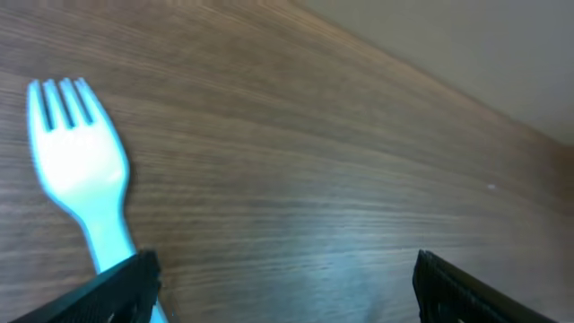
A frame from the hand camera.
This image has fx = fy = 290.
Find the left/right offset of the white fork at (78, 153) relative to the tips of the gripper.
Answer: left: 8.2 centimetres
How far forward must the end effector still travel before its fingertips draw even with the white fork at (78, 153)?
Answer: 3.3 centimetres
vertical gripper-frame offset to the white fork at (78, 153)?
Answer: up: 2.5 centimetres
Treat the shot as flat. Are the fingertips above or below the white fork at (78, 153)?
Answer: below
